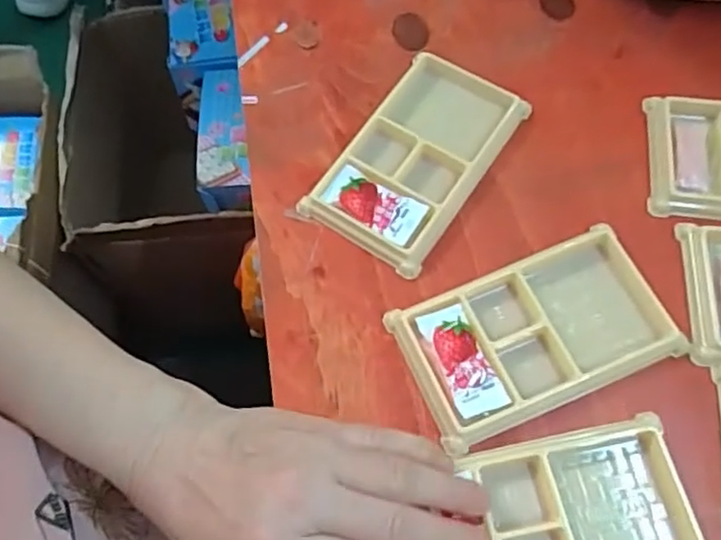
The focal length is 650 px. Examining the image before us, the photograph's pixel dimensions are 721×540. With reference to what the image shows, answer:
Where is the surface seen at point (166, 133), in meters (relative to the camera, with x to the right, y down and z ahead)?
(-0.307, -0.216, 1.010)

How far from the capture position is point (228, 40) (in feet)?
2.577

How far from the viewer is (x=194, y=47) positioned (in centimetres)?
78.1

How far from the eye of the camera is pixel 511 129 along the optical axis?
0.404 metres

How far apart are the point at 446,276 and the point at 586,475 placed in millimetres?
123

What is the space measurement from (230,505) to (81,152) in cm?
89.1

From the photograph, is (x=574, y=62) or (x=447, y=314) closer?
(x=447, y=314)

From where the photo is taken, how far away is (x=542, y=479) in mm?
319

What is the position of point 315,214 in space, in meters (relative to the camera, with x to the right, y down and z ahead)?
(-0.026, -0.032, 0.378)

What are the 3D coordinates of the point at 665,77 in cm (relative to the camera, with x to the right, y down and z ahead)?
(19.2, -12.2, 42.1)

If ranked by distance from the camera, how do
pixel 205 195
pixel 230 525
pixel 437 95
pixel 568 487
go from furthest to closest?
pixel 205 195 → pixel 437 95 → pixel 568 487 → pixel 230 525

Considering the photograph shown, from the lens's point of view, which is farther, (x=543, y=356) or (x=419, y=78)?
(x=419, y=78)

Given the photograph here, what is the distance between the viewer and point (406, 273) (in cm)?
36.6

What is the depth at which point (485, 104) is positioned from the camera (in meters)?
0.403

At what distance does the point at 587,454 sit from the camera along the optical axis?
33.1 cm

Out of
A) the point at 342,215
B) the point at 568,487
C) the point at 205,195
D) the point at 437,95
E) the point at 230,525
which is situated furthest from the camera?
the point at 205,195

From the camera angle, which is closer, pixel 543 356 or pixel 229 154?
pixel 543 356

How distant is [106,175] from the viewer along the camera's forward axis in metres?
1.049

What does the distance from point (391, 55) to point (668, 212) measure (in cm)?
19.5

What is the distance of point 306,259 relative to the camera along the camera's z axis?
1.217 ft

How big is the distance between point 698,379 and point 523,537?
125 mm

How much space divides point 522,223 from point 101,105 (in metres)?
0.803

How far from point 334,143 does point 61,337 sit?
7.68 inches
